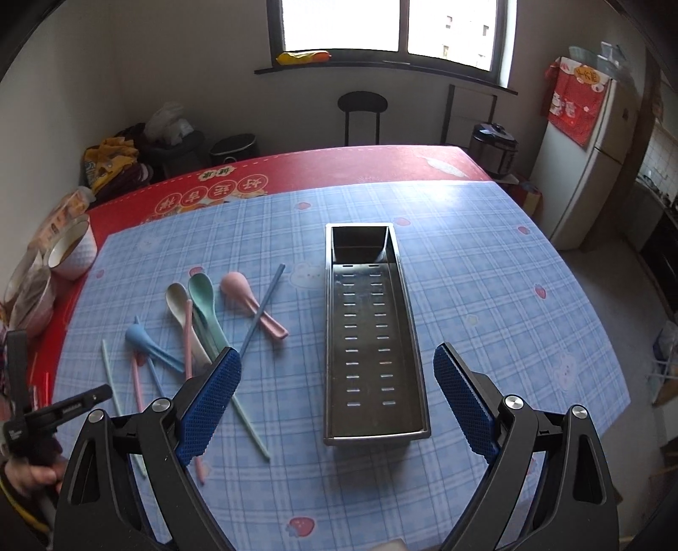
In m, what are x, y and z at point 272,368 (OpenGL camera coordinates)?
(-0.071, -0.099, -0.281)

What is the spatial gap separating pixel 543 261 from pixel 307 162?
56.2cm

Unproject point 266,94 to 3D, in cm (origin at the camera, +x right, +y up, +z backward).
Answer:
(-33.0, 91.1, -100.9)

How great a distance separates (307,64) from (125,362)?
51.96 inches

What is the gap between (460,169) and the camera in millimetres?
574

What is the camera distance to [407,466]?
207mm

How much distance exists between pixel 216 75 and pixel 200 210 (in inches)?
38.06

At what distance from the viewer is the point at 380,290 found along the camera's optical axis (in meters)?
0.345

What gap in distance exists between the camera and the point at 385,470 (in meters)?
0.207

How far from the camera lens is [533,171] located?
136.0 cm

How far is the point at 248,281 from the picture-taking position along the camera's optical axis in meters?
0.360

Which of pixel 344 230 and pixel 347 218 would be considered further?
pixel 347 218

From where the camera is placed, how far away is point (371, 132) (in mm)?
1233

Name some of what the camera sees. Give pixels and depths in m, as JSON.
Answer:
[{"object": "chair", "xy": [362, 104], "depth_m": 1.064}, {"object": "long perforated metal tray", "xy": [364, 339], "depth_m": 0.301}]

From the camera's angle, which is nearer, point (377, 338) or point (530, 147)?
point (377, 338)

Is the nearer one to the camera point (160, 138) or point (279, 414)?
point (279, 414)

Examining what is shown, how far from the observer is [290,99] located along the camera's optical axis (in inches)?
41.52

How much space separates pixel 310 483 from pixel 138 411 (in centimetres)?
23.1
